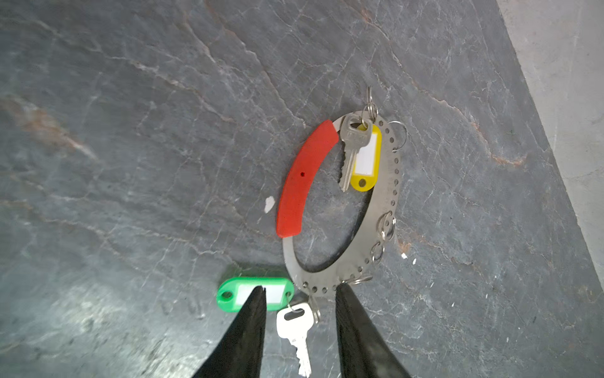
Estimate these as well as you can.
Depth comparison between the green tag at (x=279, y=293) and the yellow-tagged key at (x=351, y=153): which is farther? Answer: The farther one is the yellow-tagged key.
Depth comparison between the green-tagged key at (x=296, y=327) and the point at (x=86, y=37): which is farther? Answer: The farther one is the green-tagged key at (x=296, y=327).
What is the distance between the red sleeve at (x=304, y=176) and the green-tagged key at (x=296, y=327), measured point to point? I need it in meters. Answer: Best guess: 0.096 m.
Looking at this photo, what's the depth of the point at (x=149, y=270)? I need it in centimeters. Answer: Close to 11.5 cm.
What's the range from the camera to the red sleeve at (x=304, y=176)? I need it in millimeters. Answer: It's about 144 mm away.
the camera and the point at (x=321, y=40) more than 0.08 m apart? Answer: Yes.
